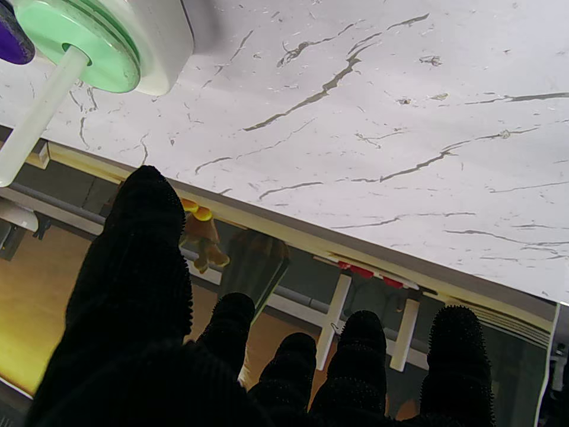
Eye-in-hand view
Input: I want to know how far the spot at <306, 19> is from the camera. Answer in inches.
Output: 6.0in
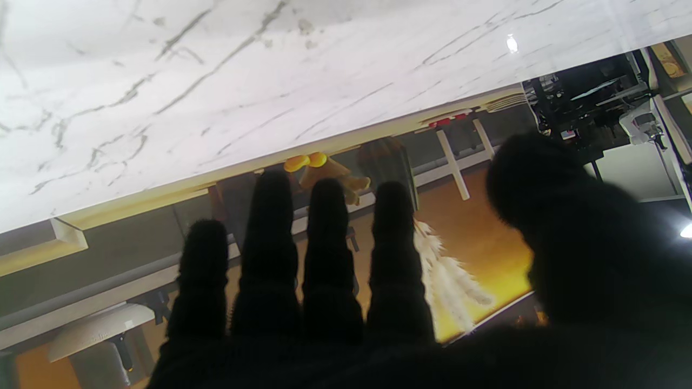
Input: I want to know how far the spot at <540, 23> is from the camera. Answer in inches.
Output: 9.3in
